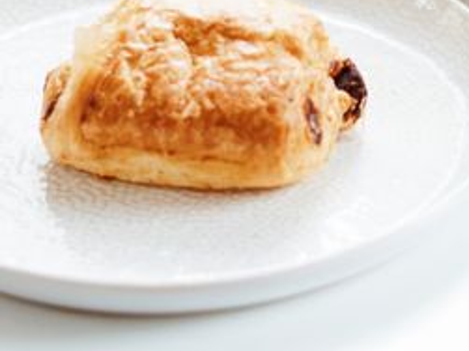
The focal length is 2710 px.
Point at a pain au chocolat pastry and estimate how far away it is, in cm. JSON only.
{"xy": [202, 92], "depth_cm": 86.9}
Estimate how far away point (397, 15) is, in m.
0.967
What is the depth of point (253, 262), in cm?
84.6
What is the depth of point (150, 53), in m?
0.882
